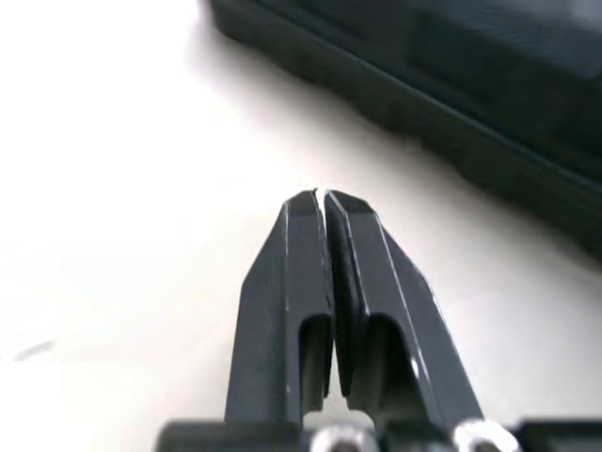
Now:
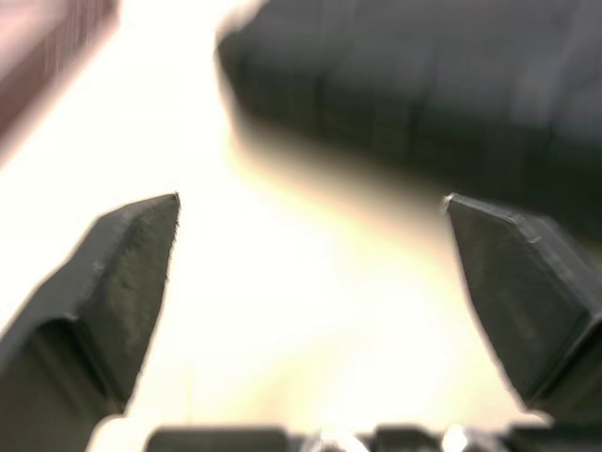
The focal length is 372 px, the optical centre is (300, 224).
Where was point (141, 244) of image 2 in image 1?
on the gripper
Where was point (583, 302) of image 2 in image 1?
on the gripper
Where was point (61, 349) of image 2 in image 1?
on the gripper
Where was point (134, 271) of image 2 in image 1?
on the gripper
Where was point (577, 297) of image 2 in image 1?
on the gripper
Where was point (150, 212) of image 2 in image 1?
on the gripper
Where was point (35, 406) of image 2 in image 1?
on the gripper
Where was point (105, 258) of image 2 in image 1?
on the gripper
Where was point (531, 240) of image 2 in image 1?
on the gripper
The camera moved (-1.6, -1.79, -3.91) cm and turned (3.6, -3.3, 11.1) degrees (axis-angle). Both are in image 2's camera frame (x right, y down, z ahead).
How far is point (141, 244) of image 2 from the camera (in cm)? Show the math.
Match in image 1: it moves with the camera, so can't triangulate
Depth ~ 7.3 cm
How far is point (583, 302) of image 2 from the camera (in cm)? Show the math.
Match in image 1: it moves with the camera, so can't triangulate
Depth ~ 5.5 cm
